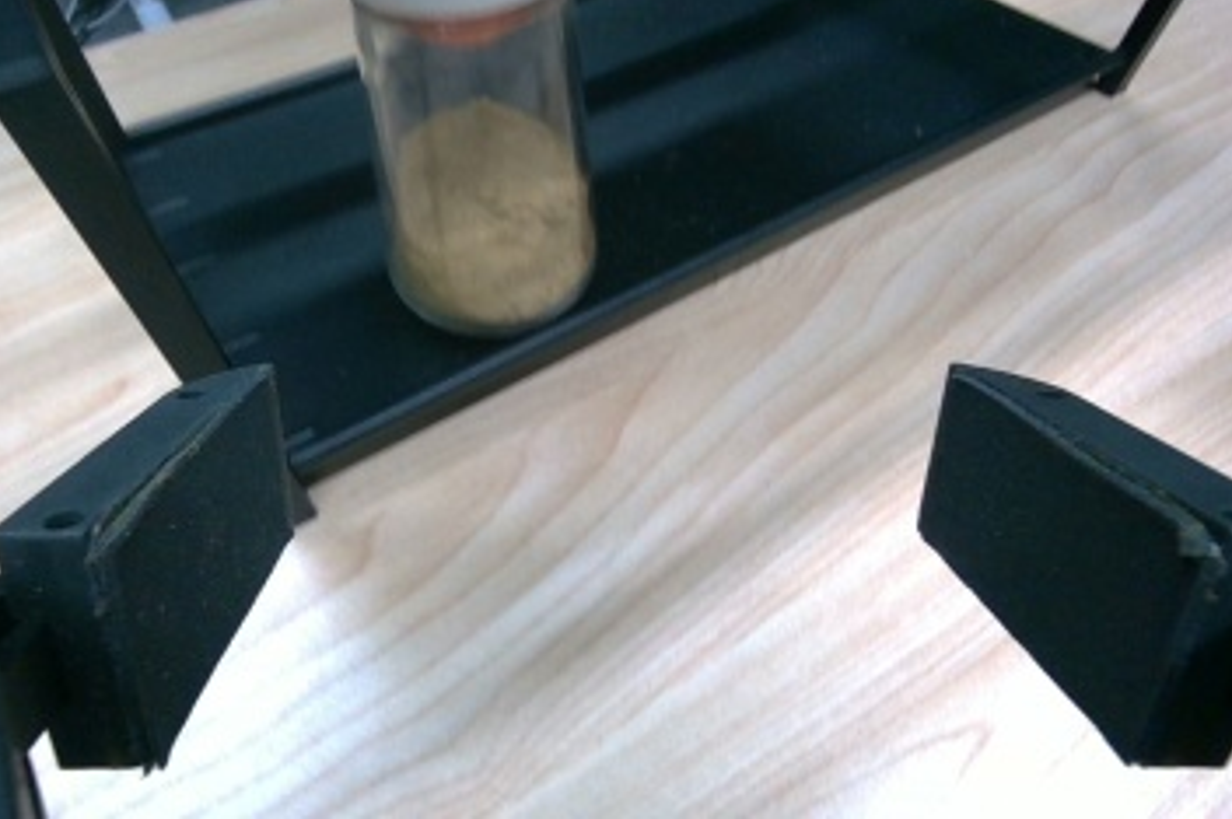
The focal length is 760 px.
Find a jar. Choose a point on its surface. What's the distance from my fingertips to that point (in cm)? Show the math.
Where the fingertips would meet: at (610, 450), depth ≈ 11.4 cm
Jar: at (488, 173), depth ≈ 18.5 cm
Forward = object depth − fingertip depth = 18.5 − 11.4 = 7.1 cm
Right of the fingertips ≈ -2.4 cm
Down from the fingertips ≈ -6.3 cm
Straight-line distance = √(forward² + right² + down²) = √(7.1² + (-2.4)² + (-6.3)²) = 9.8 cm
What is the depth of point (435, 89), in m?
0.170
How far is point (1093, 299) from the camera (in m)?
0.239
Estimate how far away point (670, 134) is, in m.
0.287
